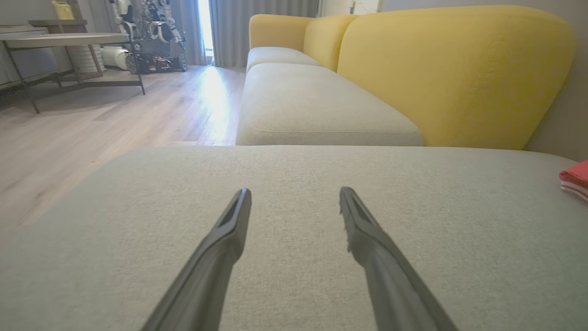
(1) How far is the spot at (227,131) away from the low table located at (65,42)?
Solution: About 127.8 cm apart.
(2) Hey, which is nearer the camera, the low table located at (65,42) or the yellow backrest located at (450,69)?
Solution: The yellow backrest, by the look of it.
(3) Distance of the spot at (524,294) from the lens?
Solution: I'd say 20.1 cm.
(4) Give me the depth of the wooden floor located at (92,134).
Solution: I'd say 125.7 cm.
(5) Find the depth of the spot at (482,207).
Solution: 29.6 cm from the camera.
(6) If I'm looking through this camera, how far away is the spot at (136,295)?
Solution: 18.6 cm.
